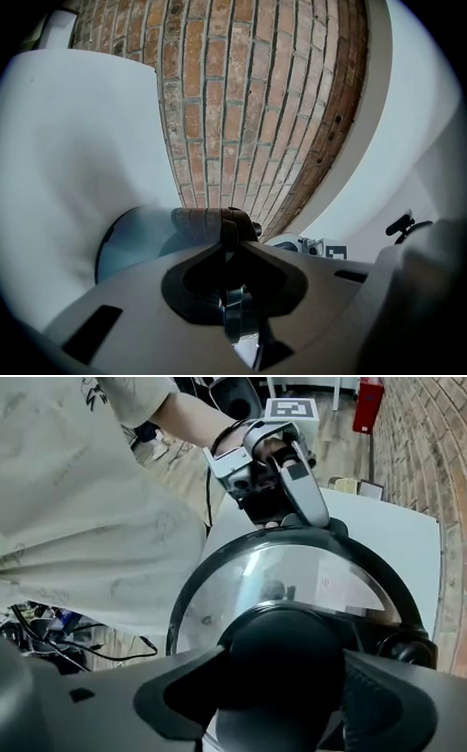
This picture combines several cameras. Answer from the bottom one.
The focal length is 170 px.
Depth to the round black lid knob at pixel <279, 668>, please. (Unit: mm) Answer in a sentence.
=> The round black lid knob at pixel <279, 668> has a depth from the camera of 86 mm.
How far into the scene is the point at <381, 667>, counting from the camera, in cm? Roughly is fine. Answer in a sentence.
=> The z-distance from the camera to the point at <381, 667> is 5 cm.
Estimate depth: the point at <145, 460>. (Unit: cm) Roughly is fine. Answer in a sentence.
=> The z-distance from the camera to the point at <145, 460> is 233 cm.
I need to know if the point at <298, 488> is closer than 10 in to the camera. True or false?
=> true
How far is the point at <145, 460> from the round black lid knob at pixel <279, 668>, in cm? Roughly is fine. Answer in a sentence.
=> A string stretched from the point at <145, 460> to the round black lid knob at pixel <279, 668> would measure 311 cm.
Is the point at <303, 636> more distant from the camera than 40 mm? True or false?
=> true
